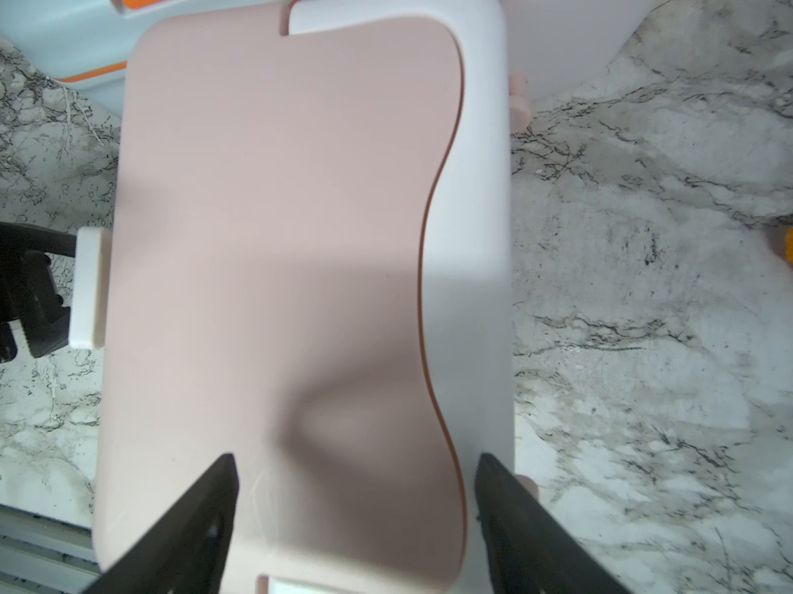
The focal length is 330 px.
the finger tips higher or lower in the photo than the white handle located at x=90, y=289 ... lower
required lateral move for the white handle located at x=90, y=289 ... left
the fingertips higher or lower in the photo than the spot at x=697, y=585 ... higher
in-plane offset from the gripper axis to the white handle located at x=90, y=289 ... left: 111mm, up: 26mm
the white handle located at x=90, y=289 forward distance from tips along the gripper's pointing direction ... 59mm
